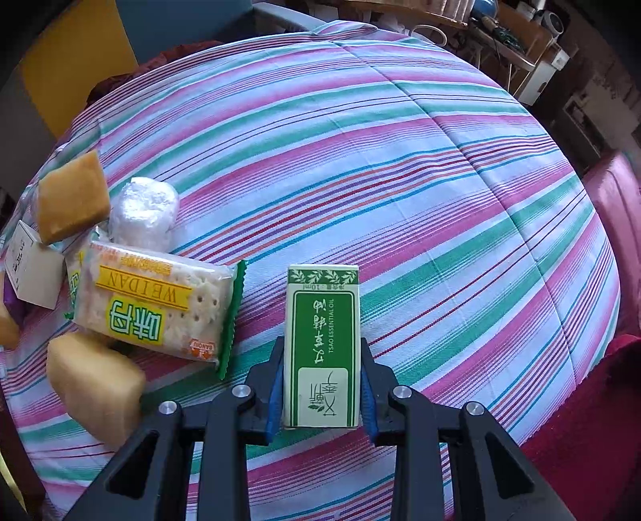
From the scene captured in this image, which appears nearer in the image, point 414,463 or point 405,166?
point 414,463

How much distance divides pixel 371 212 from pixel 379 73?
0.203m

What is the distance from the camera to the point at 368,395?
0.078m

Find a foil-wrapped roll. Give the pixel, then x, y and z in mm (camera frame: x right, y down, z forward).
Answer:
(144, 213), at (-105, -40, 117)

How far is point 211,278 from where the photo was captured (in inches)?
4.60

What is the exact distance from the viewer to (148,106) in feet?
0.611

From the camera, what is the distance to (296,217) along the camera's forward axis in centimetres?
14.8

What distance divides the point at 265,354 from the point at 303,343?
41 millimetres

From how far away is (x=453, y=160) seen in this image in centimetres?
16.7

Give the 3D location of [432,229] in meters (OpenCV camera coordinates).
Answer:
(0.075, -0.033, 0.147)

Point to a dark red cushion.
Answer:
(592, 421)

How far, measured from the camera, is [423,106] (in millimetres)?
186

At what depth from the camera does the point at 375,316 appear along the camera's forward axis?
0.432 feet

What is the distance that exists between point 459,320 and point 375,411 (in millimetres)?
93

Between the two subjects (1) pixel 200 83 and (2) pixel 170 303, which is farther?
(1) pixel 200 83

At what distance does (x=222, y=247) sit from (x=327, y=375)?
99mm

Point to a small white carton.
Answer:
(32, 269)

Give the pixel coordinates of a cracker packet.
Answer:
[156, 305]

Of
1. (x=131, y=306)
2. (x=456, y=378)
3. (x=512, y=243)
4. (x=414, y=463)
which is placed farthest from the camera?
(x=512, y=243)

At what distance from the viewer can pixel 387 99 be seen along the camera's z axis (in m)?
0.186

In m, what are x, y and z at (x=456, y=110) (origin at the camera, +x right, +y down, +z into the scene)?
(0.150, -0.184, 0.189)

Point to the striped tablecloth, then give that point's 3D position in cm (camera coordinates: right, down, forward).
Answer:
(400, 160), at (6.1, -9.0, 16.3)
